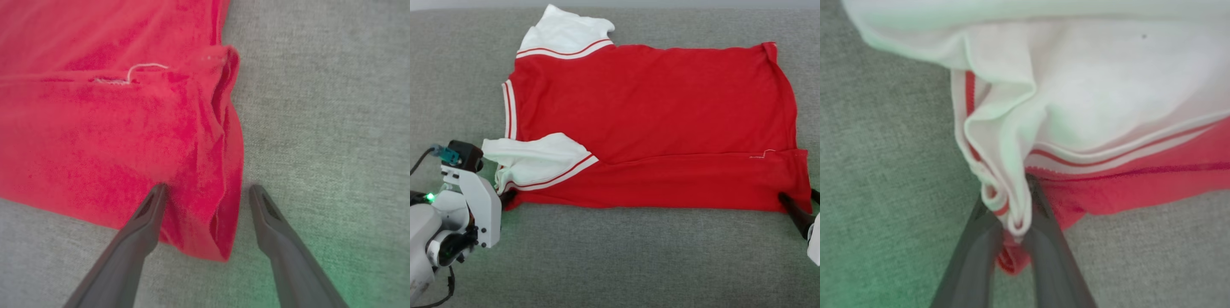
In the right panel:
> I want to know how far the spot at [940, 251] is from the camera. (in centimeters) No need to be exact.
9
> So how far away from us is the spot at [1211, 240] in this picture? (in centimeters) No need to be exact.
10
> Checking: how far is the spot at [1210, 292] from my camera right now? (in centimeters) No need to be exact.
10
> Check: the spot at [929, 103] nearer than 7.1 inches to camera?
yes
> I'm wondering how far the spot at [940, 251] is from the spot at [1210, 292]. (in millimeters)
105
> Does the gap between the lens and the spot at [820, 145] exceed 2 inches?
yes
